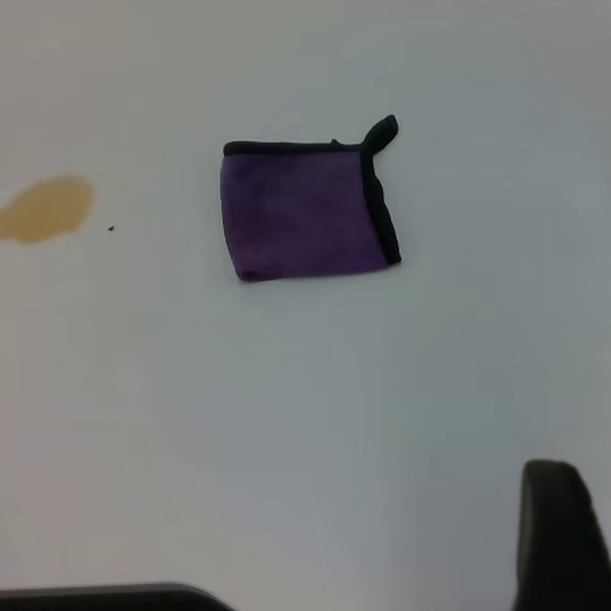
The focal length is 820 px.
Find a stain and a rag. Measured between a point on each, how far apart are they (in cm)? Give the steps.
Stain: at (42, 211), depth ≈ 59.2 cm
Rag: at (307, 213), depth ≈ 58.0 cm
Offset across the image ≈ 18.9 cm
Depth offset = 59.2 - 58.0 = 1.2 cm
Total distance = sqrt(offset across the image^2 + depth offset^2) = sqrt(18.9^2 + 1.2^2) = 18.9 cm
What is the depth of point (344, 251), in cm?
56.6
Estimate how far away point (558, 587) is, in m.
0.090
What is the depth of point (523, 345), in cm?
53.2
